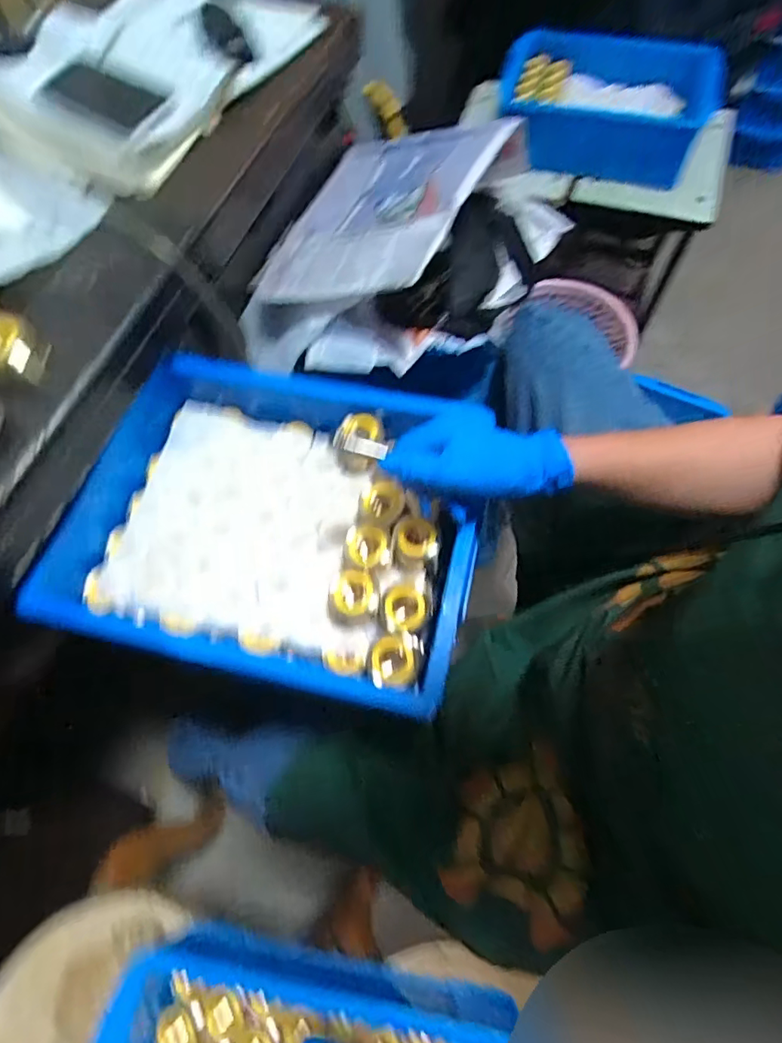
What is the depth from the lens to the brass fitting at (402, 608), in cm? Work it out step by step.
Edge pixels: (410, 583), (410, 633)
Real size across the view ≈ 4.1 cm
Size in pixels = 633 - 583 = 50 px
Focal length ≈ 510 px
Depth = focal length · real size / size in pixels = 510 · 4.1 / 50 = 41.8 cm
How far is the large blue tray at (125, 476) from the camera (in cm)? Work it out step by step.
Edge pixels: (86, 478), (474, 571)
Real size across the view ≈ 35.3 cm
Size in pixels = √((474 - 86)² + (571 - 478)²) = 399 px
Depth = focal length · real size / size in pixels = 510 · 35.3 / 399 = 45.1 cm
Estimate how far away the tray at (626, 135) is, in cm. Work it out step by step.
Edge pixels: (499, 82), (722, 103)
Real size across the view ≈ 40.3 cm
Size in pixels = √((722 - 499)² + (103 - 82)²) = 224 px
Depth = focal length · real size / size in pixels = 510 · 40.3 / 224 = 91.8 cm
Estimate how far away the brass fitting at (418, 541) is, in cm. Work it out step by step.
Edge pixels: (394, 537), (437, 537)
Real size across the view ≈ 3.7 cm
Size in pixels = 437 - 394 = 43 px
Depth = focal length · real size / size in pixels = 510 · 3.7 / 43 = 43.9 cm
